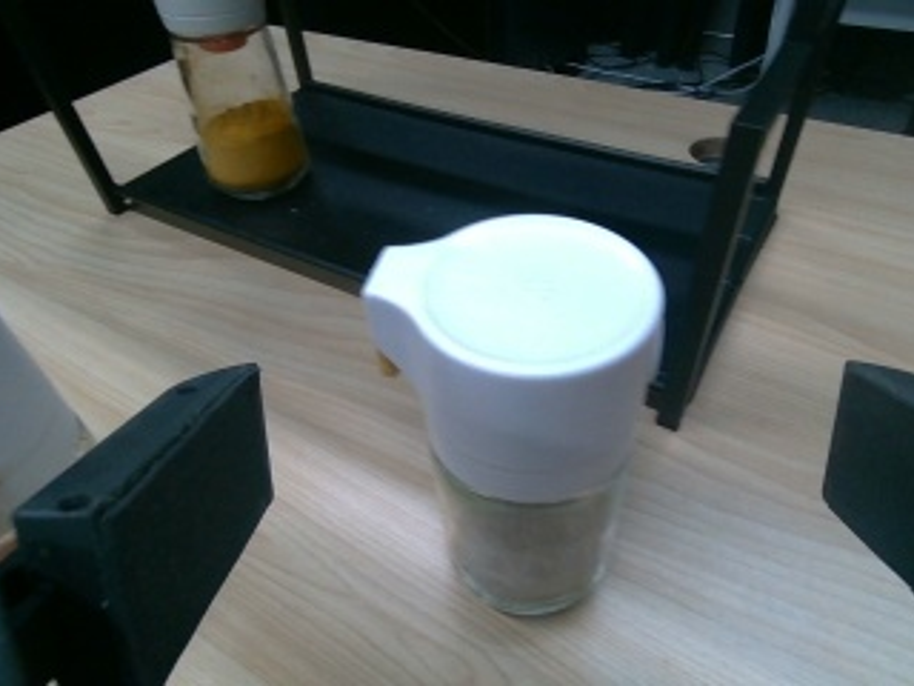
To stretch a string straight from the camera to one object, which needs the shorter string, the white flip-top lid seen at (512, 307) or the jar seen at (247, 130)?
The white flip-top lid.
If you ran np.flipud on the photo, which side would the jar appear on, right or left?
Left.
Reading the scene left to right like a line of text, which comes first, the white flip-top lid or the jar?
The jar.
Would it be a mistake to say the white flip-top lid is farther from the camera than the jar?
Yes.
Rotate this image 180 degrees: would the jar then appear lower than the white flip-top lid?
Yes.
